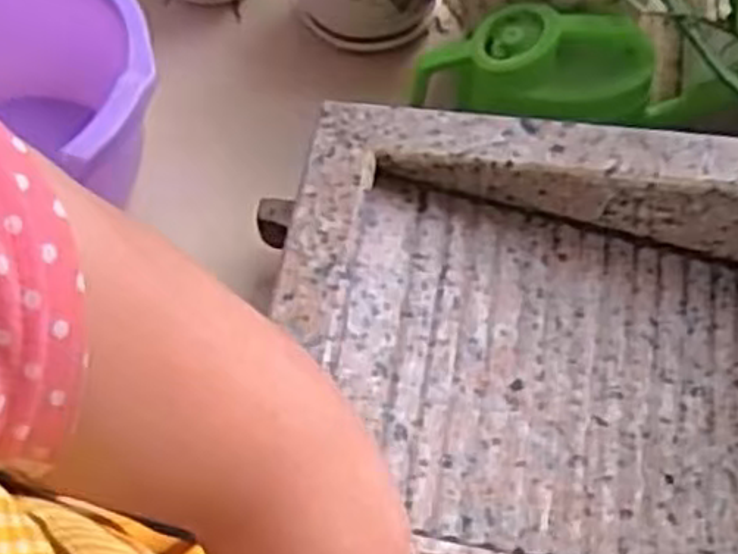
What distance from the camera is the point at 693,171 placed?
0.694 metres

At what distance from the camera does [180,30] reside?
1152mm

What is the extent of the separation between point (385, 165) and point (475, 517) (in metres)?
0.263

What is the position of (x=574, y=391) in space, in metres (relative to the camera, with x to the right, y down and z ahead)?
(0.143, 0.080, 0.687)

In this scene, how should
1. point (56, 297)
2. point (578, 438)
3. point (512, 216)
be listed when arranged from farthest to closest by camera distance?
point (512, 216)
point (578, 438)
point (56, 297)

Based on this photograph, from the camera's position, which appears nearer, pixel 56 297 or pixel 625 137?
pixel 56 297

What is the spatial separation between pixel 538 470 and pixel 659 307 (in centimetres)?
16.8

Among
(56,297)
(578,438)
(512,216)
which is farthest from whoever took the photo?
(512,216)

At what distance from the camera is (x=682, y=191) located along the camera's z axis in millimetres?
699

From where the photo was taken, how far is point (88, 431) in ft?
0.919

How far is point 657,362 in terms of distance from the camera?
2.329 feet

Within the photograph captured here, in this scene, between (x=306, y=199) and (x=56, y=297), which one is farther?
(x=306, y=199)

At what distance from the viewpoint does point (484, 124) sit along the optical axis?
72.7 centimetres

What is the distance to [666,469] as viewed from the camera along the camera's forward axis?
670mm

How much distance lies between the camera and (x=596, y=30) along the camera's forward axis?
86.2 cm

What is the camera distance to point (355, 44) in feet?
3.539

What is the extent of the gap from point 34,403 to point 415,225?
490mm

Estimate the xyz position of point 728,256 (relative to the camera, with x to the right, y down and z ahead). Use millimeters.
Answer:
(278, -16, 759)

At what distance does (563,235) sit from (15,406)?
1.802 feet

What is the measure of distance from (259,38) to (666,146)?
55.9cm

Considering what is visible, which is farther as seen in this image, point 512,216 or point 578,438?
point 512,216

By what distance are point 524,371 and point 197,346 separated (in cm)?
42.4

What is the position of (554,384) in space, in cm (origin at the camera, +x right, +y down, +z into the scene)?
(13.0, 7.5, 68.8)
